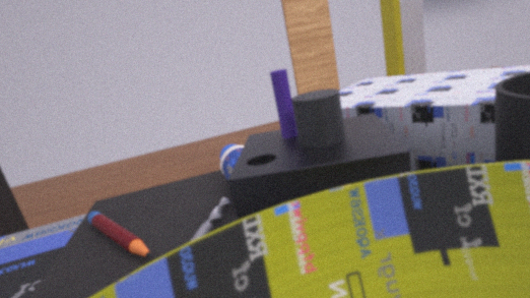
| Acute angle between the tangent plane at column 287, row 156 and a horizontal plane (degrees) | 0 |
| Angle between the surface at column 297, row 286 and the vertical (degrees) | 27 |
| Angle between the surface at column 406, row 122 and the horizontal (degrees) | 90 |
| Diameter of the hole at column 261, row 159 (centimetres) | 2 |
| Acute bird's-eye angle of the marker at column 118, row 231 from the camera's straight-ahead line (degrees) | 39 |
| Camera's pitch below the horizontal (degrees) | 17 |
